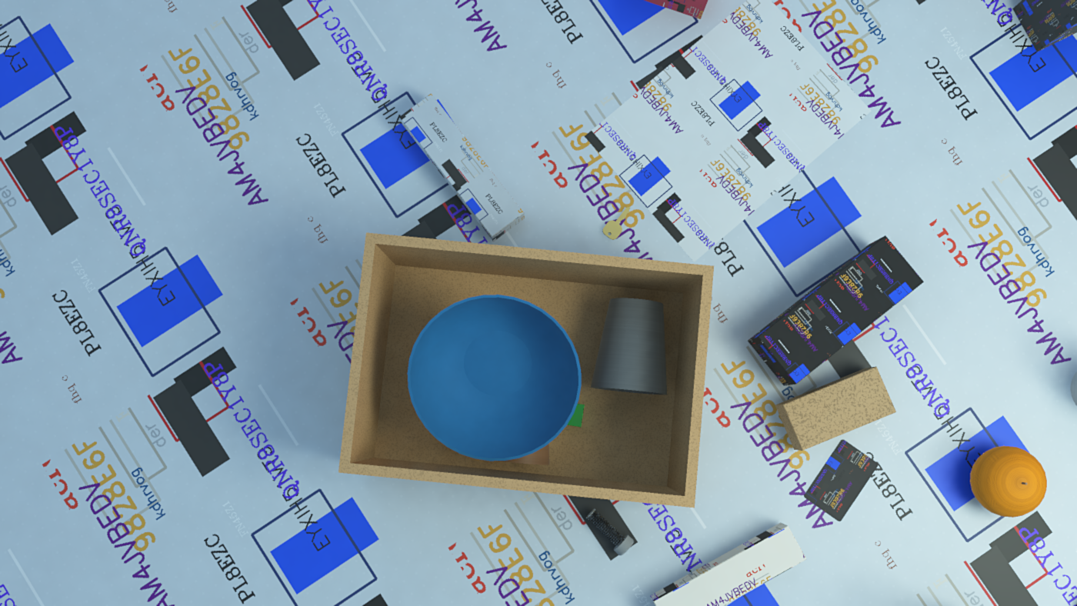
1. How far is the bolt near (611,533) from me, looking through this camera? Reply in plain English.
Approximately 130 centimeters.
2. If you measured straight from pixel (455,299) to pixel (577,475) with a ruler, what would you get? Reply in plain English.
Approximately 26 centimeters.
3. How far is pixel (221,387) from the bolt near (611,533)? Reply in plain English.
roughly 51 centimeters
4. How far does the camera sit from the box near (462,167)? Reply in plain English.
I'd say 133 centimeters.
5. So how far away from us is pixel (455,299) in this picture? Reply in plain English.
It's about 134 centimeters away.
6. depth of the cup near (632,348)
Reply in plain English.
125 centimeters.
